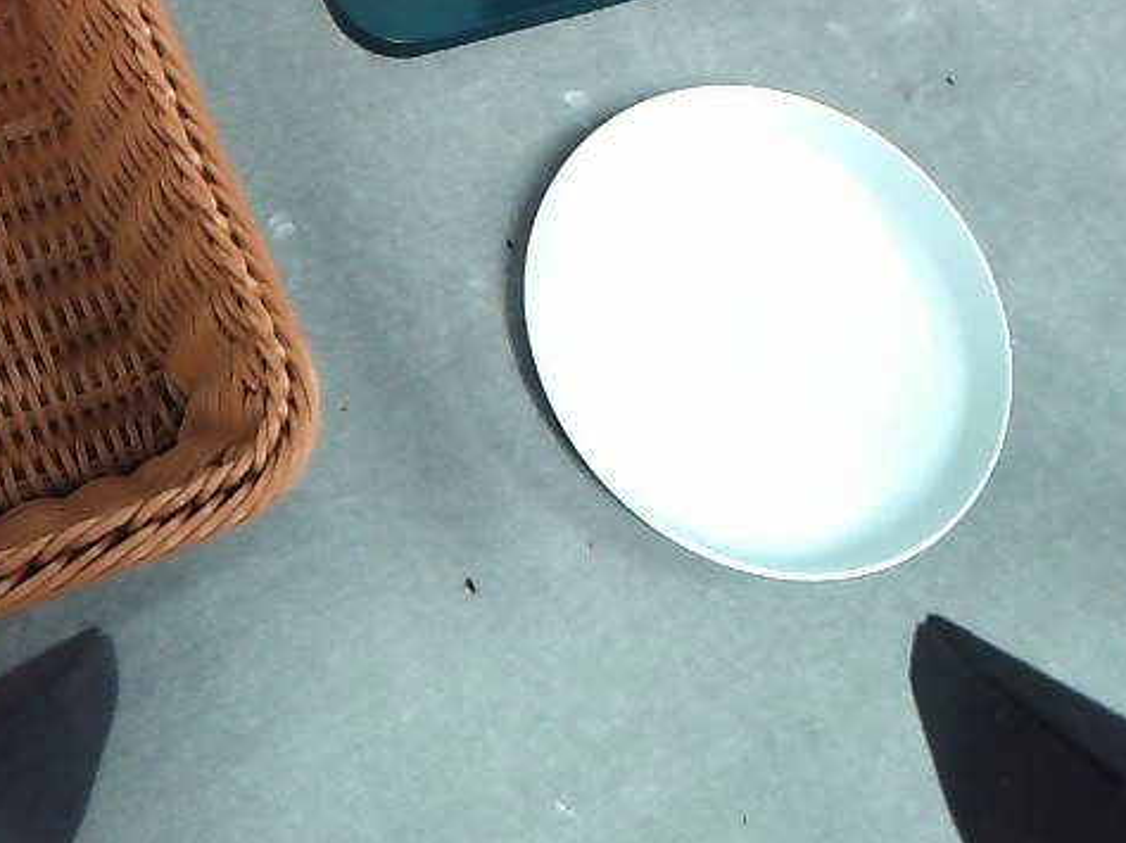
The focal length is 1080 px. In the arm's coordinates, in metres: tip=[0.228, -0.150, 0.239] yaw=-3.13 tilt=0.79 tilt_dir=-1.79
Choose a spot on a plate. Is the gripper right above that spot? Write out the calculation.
Plate: pixel (768, 326)
Spot straight below the gripper: (365, 784)
Gap right in the picture ~ 0.139 m
Gap up in the picture ~ 0.158 m
Picture right, in the arm's axes = (cos(yaw), sin(yaw)) = (cos(-3.13), sin(-3.13)) = (-1.000, -0.012)
Picture up, in the arm's axes = (-sin(yaw), cos(yaw)) = (0.012, -1.000)
Move = gap right * picture right + gap up * picture up = 0.139 * (-1.000, -0.012) + 0.158 * (0.012, -1.000) = (-0.137, -0.160) m
Target = tip + move = (0.228, -0.150) + (-0.137, -0.160) = (0.091, -0.310) m
Length of the move = sqrt((-0.137)**2 + (-0.160)**2) = 0.211 m
Lined up (within 0.02 m)? 0.211 >= 0.02, so no
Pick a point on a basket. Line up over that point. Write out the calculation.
Basket: pixel (5, 298)
Spot straight below the gripper: (365, 784)
Gap right in the picture ~ -0.116 m
Gap up in the picture ~ 0.138 m
Picture right, in the arm's axes = (cos(yaw), sin(yaw)) = (cos(-3.13), sin(-3.13)) = (-1.000, -0.012)
Picture up, in the arm's axes = (-sin(yaw), cos(yaw)) = (0.012, -1.000)
Move = gap right * picture right + gap up * picture up = -0.116 * (-1.000, -0.012) + 0.138 * (0.012, -1.000) = (0.118, -0.137) m
Target = tip + move = (0.228, -0.150) + (0.118, -0.137) = (0.346, -0.287) m
Length of the move = sqrt(0.118**2 + (-0.137)**2) = 0.181 m
Already lined up (within 0.02 m)? 0.181 >= 0.02, so no
